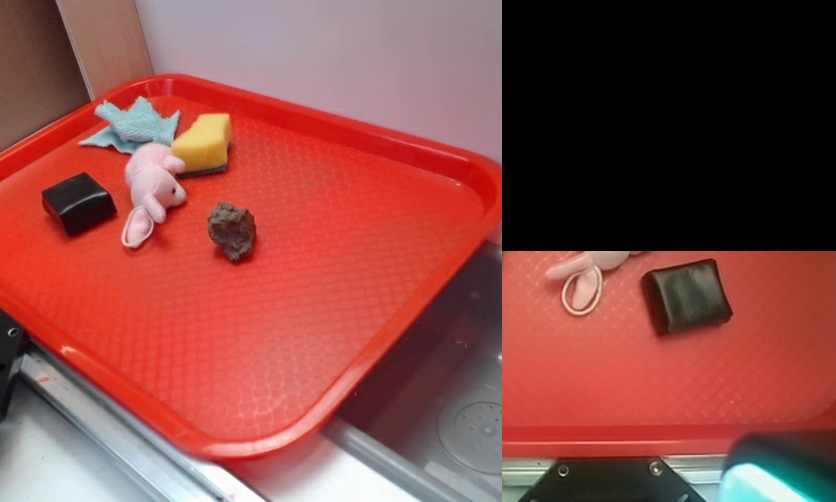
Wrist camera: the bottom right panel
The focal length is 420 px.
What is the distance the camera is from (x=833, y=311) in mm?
337

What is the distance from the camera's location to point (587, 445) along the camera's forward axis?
0.917 feet

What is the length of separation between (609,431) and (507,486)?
82mm

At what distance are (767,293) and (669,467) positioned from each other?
0.480 feet

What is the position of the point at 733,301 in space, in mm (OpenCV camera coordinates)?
(48, -55, 320)

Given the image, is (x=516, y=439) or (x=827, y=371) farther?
(x=827, y=371)

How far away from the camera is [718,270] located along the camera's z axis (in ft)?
1.041

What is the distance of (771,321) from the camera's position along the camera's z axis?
0.327 meters

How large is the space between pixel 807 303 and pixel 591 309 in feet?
0.528

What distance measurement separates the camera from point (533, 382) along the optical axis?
0.286m

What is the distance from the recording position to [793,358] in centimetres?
33.0

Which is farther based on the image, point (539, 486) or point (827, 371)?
point (827, 371)

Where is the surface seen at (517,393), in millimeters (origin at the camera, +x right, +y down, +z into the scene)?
(-104, 13, 284)

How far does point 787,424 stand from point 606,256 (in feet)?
0.581

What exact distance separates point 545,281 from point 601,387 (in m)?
0.087

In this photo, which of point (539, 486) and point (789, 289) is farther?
point (789, 289)

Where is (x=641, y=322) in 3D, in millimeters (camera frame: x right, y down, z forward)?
(-19, -39, 304)

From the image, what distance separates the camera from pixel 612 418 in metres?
0.300

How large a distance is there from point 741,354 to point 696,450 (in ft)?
0.255

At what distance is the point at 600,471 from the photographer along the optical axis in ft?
0.911

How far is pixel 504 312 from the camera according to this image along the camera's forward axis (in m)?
0.281
